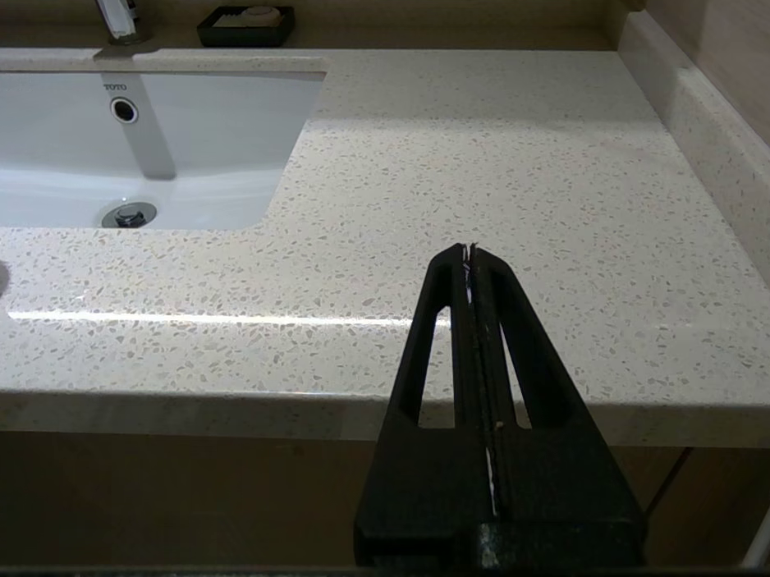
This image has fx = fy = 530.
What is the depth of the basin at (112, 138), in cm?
53.4
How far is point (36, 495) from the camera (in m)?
0.33
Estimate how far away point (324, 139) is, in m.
0.39
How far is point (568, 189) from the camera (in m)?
0.34
